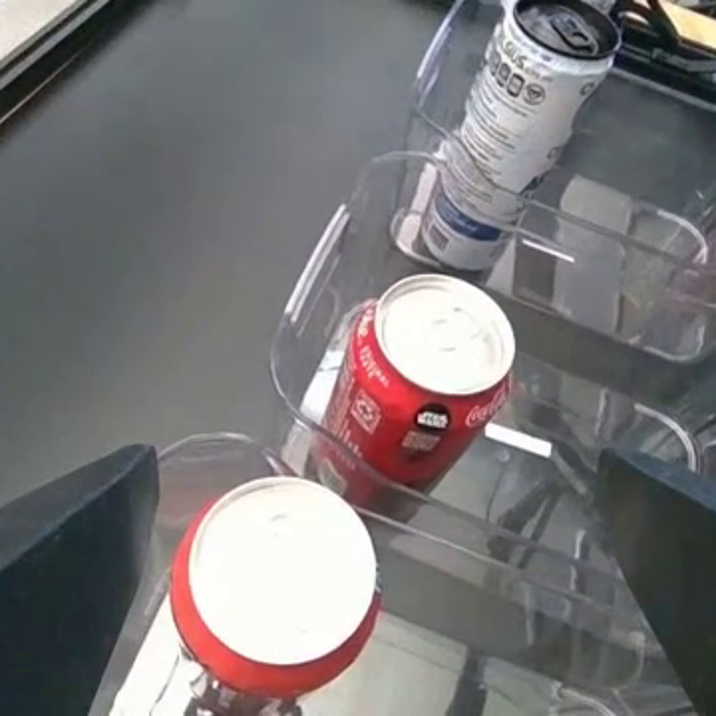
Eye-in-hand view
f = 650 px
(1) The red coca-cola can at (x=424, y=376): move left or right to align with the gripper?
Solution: Left
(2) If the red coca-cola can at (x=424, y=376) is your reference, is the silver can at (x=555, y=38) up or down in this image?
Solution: Up
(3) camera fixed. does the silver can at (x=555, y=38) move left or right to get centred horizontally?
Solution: Left
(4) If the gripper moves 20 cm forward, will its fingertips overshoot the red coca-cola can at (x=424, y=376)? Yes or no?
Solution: Yes
